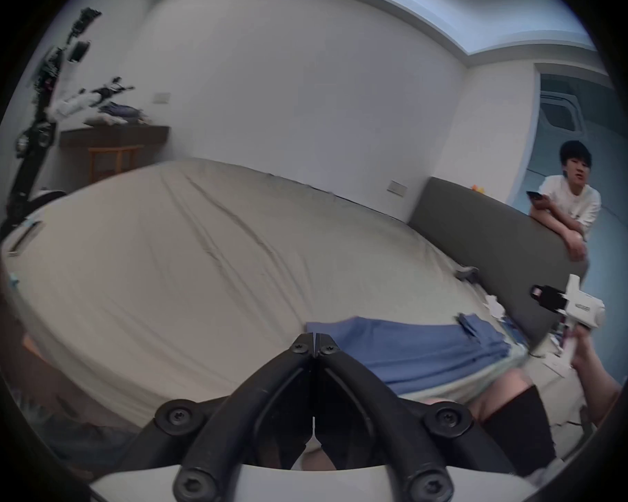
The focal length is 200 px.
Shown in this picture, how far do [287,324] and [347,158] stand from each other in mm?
1415

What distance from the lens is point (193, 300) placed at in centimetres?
28.7

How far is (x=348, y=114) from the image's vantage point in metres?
1.24

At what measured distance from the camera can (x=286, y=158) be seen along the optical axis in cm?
137.7

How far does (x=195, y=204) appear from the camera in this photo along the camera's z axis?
0.61 m

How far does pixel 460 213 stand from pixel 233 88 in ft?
6.14

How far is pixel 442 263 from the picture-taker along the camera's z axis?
97.9 cm

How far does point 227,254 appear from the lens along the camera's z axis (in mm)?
431

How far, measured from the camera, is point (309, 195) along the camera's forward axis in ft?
4.06

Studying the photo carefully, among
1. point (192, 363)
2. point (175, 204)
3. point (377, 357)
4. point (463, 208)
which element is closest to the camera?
point (192, 363)

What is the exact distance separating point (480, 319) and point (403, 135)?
4.760 ft

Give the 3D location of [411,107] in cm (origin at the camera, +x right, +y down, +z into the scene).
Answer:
(80.4, -118.2, 120.6)

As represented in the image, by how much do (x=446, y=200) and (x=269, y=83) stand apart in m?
1.58

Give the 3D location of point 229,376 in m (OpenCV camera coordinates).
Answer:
(-0.109, 0.163, 0.206)

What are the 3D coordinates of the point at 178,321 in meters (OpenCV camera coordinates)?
(-0.206, 0.108, 0.241)

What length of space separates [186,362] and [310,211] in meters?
0.83

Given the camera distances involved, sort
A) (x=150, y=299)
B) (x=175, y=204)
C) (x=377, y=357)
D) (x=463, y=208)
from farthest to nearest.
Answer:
(x=463, y=208) → (x=175, y=204) → (x=377, y=357) → (x=150, y=299)

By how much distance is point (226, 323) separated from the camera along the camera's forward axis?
27.8 centimetres

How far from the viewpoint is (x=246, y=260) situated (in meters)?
0.44

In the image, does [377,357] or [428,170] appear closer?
[377,357]

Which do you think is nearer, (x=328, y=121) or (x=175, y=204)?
(x=175, y=204)

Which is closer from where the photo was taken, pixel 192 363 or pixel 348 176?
pixel 192 363

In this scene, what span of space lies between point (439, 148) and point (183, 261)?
6.481ft
